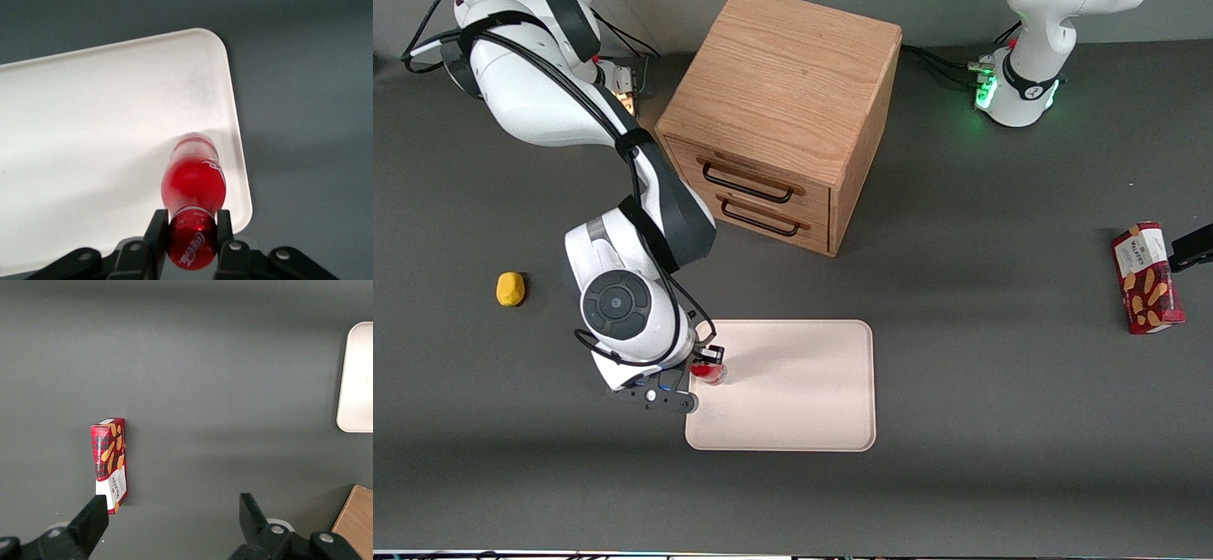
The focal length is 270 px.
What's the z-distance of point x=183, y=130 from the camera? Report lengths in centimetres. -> 35.1 cm
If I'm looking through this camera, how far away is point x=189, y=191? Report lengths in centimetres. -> 18.1 cm
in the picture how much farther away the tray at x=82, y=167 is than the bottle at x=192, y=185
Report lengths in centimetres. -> 18.1 cm
